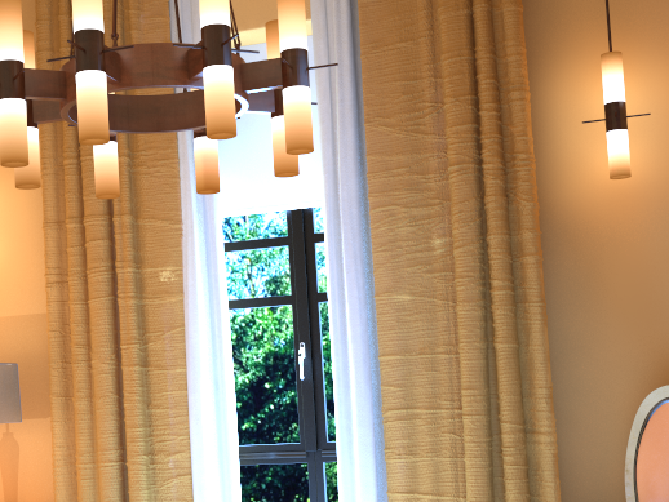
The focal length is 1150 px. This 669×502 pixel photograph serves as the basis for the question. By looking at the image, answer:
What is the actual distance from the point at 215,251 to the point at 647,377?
206 cm

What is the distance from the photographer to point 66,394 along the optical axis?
220 inches

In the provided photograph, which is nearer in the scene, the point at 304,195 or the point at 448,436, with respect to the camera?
the point at 448,436

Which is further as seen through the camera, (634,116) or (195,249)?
(195,249)

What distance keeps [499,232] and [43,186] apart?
7.44 feet

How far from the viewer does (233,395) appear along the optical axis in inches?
217

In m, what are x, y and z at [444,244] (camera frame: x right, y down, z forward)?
(0.49, -0.03, 5.25)

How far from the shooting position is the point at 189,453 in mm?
5428

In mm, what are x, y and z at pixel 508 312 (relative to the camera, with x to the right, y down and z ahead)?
(749, 273, 5075)

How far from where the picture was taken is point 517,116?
17.0ft

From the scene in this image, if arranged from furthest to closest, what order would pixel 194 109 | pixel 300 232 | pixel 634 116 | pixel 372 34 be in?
pixel 300 232 → pixel 372 34 → pixel 634 116 → pixel 194 109

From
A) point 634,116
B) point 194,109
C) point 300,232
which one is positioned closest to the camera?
point 194,109

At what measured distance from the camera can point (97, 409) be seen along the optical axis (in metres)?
5.47

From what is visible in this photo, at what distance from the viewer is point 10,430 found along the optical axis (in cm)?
582

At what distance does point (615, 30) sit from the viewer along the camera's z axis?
5313 millimetres

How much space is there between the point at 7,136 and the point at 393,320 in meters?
2.31

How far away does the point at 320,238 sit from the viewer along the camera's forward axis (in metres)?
5.79

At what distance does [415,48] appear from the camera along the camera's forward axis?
5.37 meters

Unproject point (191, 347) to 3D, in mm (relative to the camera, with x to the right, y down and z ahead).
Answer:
(-685, 465, 5458)

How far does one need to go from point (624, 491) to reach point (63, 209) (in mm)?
2980

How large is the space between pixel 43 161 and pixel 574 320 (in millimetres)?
2683

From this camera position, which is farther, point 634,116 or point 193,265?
point 193,265

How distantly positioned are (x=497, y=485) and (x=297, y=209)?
67.1 inches
